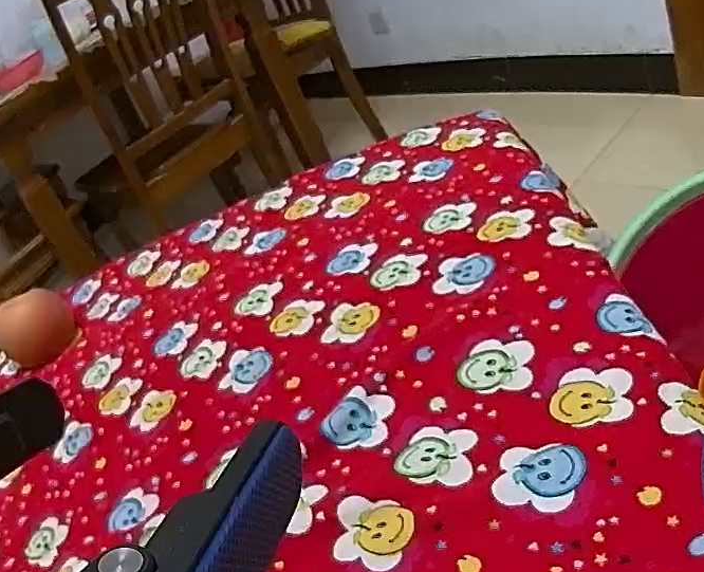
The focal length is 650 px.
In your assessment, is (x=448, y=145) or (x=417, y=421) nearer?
(x=417, y=421)

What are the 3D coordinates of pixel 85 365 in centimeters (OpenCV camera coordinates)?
(-22.3, 6.5, 50.7)

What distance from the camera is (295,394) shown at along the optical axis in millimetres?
364

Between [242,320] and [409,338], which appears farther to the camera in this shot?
[242,320]

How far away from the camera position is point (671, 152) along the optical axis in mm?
1412

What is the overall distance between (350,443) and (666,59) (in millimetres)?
1674

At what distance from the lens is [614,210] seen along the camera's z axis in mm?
1328

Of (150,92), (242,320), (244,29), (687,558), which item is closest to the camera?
(687,558)

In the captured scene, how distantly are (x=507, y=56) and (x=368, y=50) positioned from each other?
0.647 m

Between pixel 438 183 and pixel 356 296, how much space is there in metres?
0.134

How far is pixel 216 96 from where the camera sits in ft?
4.815

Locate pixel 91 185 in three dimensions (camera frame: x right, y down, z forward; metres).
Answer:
(-0.686, -0.245, 1.590)

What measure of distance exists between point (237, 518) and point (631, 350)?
0.238 metres

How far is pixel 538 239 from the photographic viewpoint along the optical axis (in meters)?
0.380

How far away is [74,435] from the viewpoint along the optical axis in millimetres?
430

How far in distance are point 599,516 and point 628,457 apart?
0.029m

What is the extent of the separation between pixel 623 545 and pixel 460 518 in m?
0.068

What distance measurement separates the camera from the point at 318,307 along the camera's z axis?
42.6 cm

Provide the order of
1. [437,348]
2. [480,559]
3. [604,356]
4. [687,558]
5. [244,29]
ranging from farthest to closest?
1. [244,29]
2. [437,348]
3. [604,356]
4. [480,559]
5. [687,558]

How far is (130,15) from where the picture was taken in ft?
4.096

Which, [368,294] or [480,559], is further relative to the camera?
[368,294]

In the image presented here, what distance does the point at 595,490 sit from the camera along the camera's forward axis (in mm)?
232

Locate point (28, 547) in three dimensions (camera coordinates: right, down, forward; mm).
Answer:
(-214, 161, 355)
